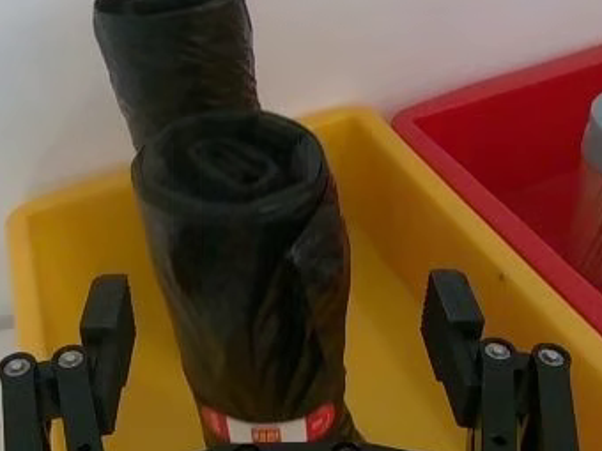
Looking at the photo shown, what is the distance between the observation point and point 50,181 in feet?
1.111

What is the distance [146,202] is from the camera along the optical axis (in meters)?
0.149

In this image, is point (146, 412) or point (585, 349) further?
point (146, 412)

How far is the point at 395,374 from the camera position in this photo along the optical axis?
0.310 metres

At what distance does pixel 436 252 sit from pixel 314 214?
17.3cm

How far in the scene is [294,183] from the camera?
14.4 cm

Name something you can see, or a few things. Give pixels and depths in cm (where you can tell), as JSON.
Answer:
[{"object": "yellow bin", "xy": [471, 266]}, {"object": "garbage bag", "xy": [239, 248], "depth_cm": 14.0}]

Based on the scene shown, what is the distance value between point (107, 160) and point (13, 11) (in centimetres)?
8.6

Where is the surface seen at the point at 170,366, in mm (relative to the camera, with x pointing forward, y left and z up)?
(325, 61, -67)

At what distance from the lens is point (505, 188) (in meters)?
0.397

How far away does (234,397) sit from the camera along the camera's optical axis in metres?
0.173

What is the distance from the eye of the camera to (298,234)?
5.54 inches

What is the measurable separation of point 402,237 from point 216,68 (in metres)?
0.145

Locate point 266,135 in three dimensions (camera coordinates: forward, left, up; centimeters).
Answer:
(16.1, 0.8, 2.1)

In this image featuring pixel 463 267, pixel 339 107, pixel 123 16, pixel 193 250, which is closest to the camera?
pixel 193 250

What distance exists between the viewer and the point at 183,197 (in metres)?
0.144

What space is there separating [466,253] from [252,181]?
0.501 ft

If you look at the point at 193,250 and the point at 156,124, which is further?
the point at 156,124
